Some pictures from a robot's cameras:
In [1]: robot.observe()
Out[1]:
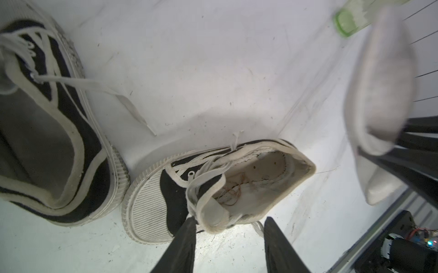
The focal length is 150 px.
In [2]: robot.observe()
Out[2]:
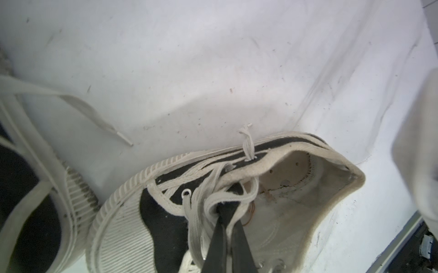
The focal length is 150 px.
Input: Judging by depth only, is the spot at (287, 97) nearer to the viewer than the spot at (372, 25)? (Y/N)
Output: Y
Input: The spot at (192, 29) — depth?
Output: approx. 17.1 centimetres
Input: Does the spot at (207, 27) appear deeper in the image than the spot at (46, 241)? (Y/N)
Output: Y
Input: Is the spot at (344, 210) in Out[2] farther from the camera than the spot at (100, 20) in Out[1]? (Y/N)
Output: Y
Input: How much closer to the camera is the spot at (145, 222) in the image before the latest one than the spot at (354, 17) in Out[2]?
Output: 7.1 centimetres
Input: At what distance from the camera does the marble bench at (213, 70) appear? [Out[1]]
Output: approx. 24.5 centimetres
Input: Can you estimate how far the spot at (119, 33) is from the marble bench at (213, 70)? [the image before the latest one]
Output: approx. 13.5 centimetres
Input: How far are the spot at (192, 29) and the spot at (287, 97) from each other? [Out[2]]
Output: approx. 14.0 centimetres
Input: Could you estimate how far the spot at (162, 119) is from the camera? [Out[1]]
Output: approx. 21.7 centimetres
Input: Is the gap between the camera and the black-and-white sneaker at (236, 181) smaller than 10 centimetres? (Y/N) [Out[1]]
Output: N
